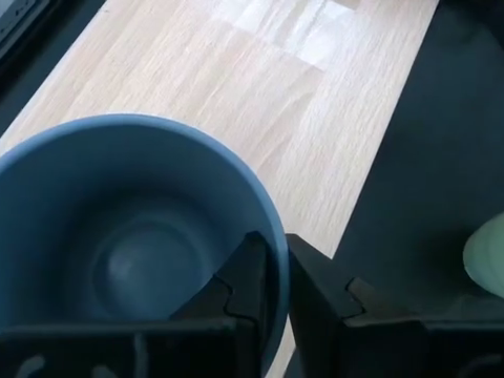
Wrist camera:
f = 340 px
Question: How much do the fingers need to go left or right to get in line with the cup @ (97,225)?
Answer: It comes to 70 millimetres to the left.

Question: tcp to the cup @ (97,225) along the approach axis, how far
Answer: The cup @ (97,225): 29 millimetres.

